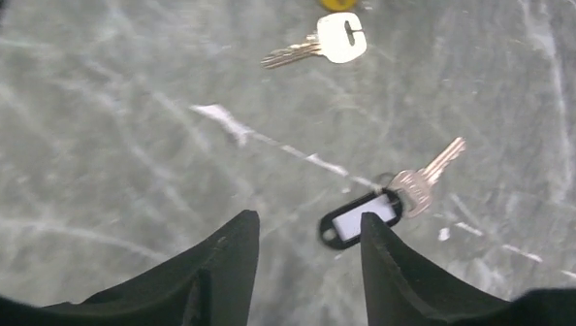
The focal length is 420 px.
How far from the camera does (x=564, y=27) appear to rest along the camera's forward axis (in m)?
0.223

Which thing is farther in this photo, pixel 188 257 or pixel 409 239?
pixel 409 239

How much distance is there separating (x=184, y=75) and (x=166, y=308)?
17.2cm

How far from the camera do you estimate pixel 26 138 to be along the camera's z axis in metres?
0.223

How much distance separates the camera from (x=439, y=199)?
22.7 centimetres

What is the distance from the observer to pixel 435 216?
0.228m

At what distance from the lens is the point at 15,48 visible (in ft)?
0.723

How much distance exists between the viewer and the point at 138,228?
22.6 centimetres

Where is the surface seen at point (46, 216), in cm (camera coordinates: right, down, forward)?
(-12.4, 2.8, 22.5)

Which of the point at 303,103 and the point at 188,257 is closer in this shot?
the point at 188,257

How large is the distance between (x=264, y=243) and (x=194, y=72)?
96 mm

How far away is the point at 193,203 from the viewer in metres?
0.226

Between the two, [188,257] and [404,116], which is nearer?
[188,257]

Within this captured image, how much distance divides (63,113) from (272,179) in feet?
0.363

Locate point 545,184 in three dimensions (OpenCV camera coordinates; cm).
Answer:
(14.7, 1.2, 22.8)

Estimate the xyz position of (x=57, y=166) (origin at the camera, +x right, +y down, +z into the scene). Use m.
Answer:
(-0.117, 0.002, 0.224)

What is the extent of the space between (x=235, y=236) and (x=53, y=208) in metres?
0.151

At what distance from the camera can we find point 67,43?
221 millimetres

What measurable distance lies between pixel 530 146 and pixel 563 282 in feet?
0.273

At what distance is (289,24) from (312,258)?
0.410 ft

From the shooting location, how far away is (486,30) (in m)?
0.223
